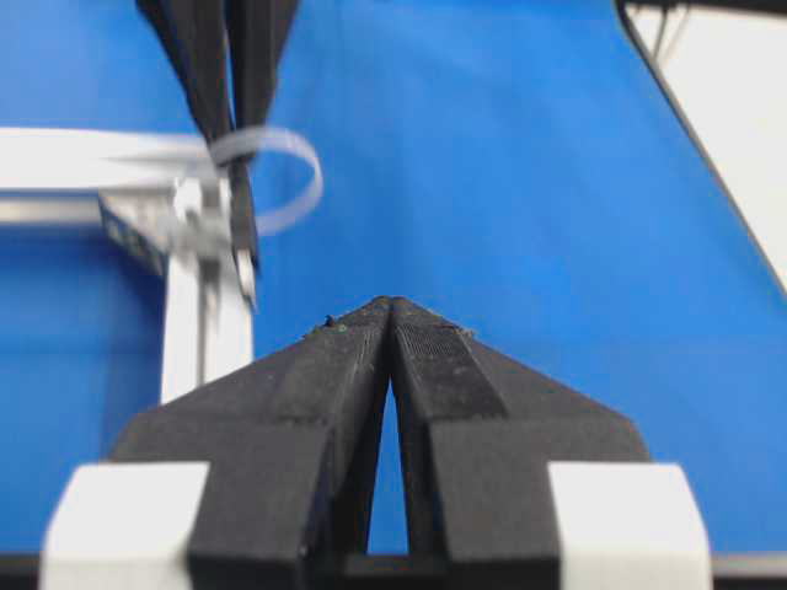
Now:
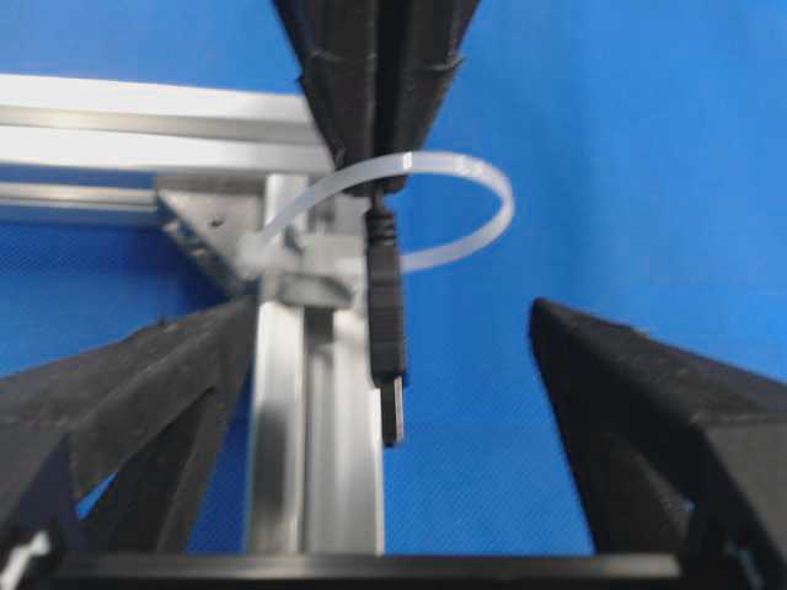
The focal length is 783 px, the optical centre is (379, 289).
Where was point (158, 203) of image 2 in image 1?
[101, 213]
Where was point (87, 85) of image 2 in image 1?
[51, 140]
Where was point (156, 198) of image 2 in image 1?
[100, 209]
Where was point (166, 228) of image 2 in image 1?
[108, 229]
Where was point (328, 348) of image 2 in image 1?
[217, 281]
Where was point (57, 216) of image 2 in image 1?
[31, 228]
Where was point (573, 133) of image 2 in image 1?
[394, 168]
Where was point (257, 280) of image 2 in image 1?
[169, 245]
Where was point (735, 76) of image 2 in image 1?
[511, 130]
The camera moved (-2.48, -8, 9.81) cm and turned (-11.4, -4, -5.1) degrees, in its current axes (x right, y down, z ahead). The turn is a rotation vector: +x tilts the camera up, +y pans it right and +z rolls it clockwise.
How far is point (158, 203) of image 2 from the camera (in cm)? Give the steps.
Same point in image 1: (101, 213)
Lens distortion: small
With the camera's turn undone = (101, 213) rotated by (11.4, 4, 5.1) degrees = (166, 31)
Shift in y = 31 - 203 = -172 px
Pixels from centre = 31 - 289 = -258 px
Depth = (focal length * move down - pixels from centre * move ahead) / shift = (783 * (-8) - (-258) * 9.81) / (-172) = (-6264 - (-2530.98)) / (-172) = -3733.02 / (-172) = 21.7 cm
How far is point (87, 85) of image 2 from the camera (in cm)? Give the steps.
Same point in image 1: (51, 140)
Lens distortion: small
With the camera's turn undone = (51, 140) rotated by (11.4, 4, 5.1) degrees = (117, -52)
Shift in y = -52 - 85 = -137 px
Pixels from centre = -52 - 289 = -341 px
Depth = (focal length * move down - pixels from centre * move ahead) / shift = (783 * (-8) - (-341) * 9.81) / (-137) = (-6264 - (-3345.21)) / (-137) = -2918.79 / (-137) = 21.3 cm
